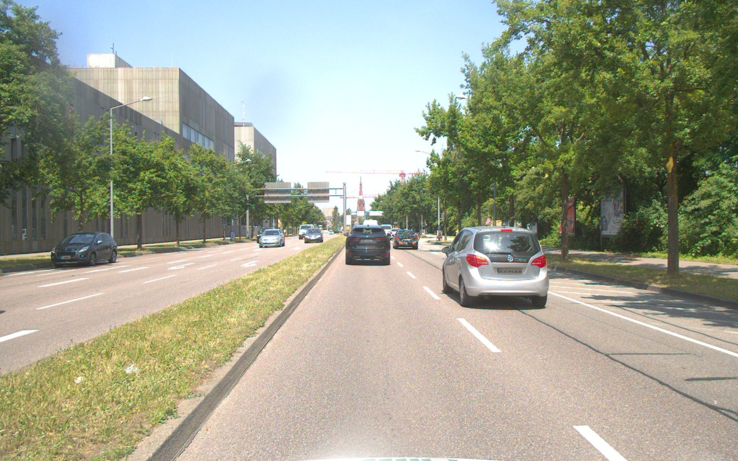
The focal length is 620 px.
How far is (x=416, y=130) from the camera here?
1580 inches

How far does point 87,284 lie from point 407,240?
28871 mm

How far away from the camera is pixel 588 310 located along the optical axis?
39.1 feet

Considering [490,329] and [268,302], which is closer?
[490,329]

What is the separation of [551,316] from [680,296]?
5.48m

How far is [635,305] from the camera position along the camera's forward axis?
42.2 feet

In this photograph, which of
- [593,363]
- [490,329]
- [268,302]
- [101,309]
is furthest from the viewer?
[101,309]

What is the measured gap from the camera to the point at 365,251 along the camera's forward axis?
25.6 m

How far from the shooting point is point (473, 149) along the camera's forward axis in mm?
34248

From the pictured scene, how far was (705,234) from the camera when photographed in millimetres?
26517

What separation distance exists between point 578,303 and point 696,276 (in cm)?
676

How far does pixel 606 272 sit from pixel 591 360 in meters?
13.8

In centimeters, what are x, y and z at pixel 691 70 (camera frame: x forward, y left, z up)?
(1451, -755, 358)

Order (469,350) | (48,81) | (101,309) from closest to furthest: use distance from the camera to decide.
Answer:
(469,350) → (101,309) → (48,81)

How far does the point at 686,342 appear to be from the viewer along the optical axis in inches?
341

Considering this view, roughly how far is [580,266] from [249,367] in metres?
19.3

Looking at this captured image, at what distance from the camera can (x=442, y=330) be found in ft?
31.3

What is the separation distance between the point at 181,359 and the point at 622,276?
1568 cm

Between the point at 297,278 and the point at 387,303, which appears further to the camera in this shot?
the point at 297,278

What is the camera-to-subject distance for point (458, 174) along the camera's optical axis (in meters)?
46.7

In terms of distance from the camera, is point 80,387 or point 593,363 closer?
point 80,387

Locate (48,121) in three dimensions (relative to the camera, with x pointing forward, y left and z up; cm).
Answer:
(2651, 1354, 439)

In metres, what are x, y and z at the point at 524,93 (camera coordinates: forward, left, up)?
(27.50, -6.88, 5.77)
